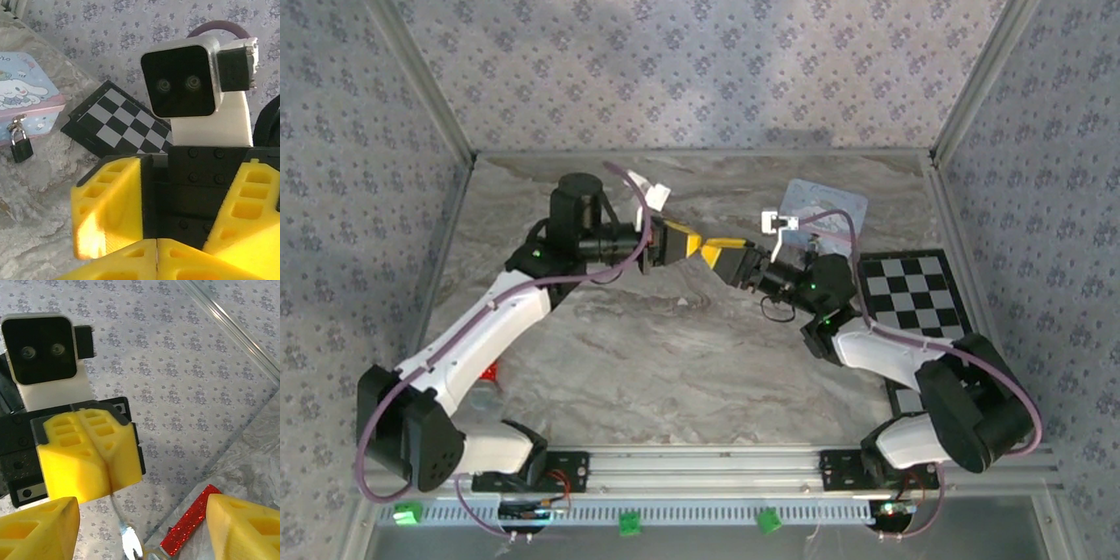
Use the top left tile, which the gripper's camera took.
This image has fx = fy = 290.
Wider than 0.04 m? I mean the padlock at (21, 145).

no

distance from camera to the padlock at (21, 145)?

about 0.434 m

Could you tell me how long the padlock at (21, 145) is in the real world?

about 0.058 m

